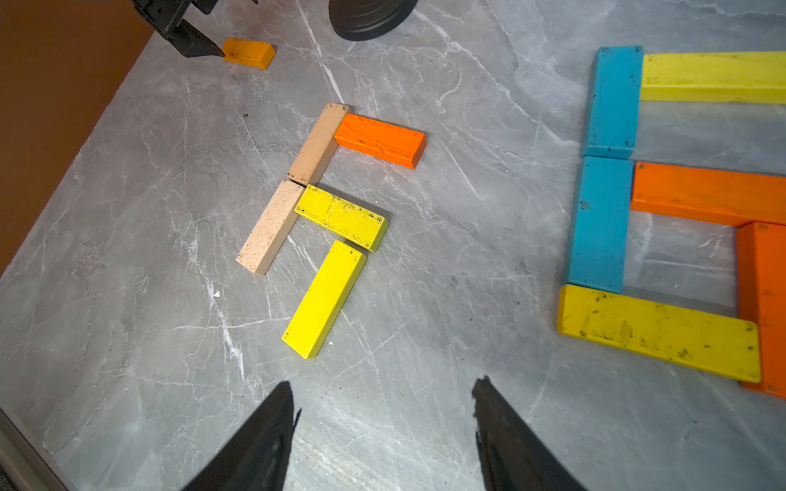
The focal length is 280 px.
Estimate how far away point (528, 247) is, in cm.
20.9
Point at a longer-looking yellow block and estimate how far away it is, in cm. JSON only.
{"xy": [700, 77], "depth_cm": 19.7}
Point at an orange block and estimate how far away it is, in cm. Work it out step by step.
Position in the image: (394, 144)
Edges: (374, 156), (385, 123)
Size in the image = sqrt((385 - 374)^2 + (156 - 123)^2) = 35 px
Real size: about 3.2 cm
Distance from the camera = focal length * real size / size in the image = 280 * 3.2 / 35 = 25.6 cm
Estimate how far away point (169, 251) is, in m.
0.320
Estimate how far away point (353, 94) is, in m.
0.312
